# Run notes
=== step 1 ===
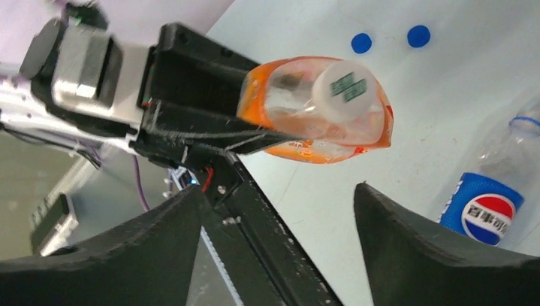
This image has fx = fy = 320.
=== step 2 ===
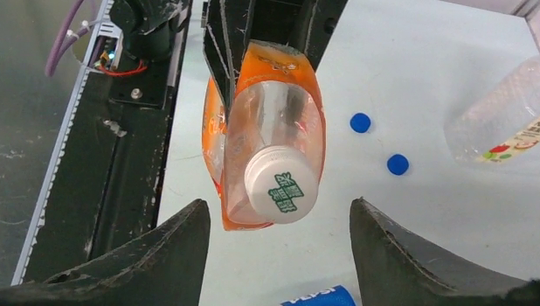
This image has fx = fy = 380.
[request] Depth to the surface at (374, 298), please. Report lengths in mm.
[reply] 104
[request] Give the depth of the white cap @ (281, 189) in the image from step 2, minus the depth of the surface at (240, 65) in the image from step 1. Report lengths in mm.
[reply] -93
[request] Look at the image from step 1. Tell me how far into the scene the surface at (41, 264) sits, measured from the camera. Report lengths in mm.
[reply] 60
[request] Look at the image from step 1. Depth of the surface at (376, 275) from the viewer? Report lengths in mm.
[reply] 112
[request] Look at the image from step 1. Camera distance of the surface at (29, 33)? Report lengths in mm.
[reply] 603
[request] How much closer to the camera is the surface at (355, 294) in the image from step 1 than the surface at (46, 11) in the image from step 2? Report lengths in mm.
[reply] 165
